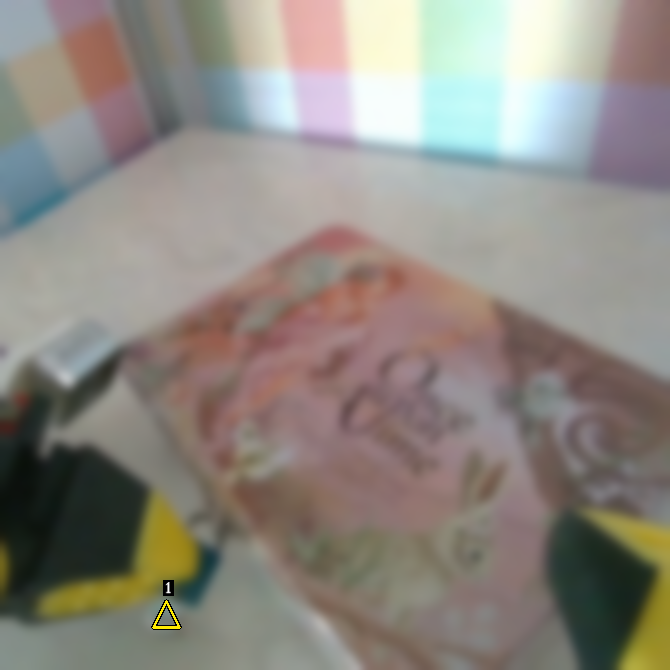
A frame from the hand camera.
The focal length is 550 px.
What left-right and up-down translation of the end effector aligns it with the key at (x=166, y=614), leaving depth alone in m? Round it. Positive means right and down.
[-0.06, +0.19]
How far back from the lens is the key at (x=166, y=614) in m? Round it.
0.29
